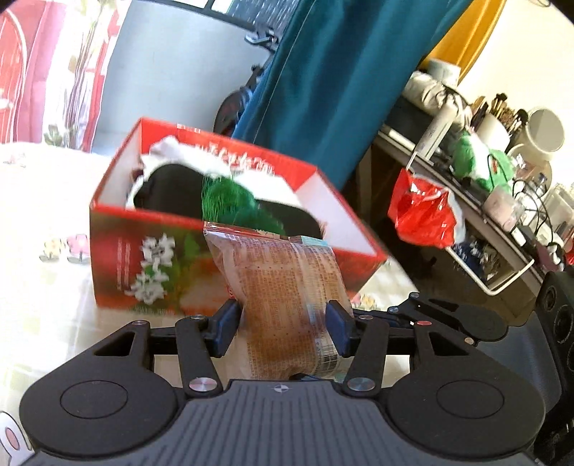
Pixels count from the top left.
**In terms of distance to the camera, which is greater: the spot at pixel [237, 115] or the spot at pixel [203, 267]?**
The spot at pixel [237, 115].

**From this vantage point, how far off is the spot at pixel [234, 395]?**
0.056 meters.

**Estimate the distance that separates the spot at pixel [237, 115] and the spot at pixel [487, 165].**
1.444 meters.

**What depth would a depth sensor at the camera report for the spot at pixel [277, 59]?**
0.416 meters.

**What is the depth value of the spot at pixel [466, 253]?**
0.481 meters.

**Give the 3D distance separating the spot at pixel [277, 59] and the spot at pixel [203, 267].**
0.414 meters.

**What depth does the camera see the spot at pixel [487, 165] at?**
0.487 meters.

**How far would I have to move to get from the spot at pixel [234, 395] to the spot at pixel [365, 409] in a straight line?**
0.031 meters.

